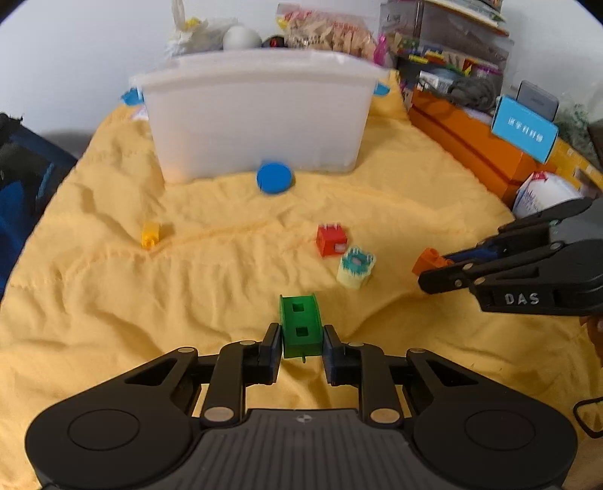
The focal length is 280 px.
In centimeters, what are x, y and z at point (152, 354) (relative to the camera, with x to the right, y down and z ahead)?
(-9.7, 5.6, 15.9)

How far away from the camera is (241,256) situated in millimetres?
228

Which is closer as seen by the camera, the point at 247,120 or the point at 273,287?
the point at 273,287

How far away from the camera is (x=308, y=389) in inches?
6.31

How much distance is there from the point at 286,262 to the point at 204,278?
67mm

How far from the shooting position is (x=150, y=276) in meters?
0.204

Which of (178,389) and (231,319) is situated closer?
(178,389)

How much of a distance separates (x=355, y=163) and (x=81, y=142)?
35.47 inches

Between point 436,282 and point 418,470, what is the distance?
16.0cm

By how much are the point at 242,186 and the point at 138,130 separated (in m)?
0.252

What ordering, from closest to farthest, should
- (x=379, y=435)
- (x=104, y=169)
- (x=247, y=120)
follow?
(x=379, y=435)
(x=247, y=120)
(x=104, y=169)

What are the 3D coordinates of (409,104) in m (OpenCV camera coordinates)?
(0.251, -0.381, 0.537)

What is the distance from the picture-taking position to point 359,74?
225mm

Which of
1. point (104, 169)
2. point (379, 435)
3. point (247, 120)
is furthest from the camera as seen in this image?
point (104, 169)

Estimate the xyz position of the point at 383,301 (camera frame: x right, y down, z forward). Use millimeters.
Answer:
(63, 26, 210)

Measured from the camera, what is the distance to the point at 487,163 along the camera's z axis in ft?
1.131

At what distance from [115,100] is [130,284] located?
0.779m

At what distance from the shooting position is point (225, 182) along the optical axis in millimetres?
300

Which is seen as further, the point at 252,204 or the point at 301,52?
the point at 301,52

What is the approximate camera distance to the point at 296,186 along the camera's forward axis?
0.303m

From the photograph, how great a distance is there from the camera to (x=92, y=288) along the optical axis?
18.6 centimetres

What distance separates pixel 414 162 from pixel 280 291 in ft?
0.996

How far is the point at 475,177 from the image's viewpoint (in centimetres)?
35.9
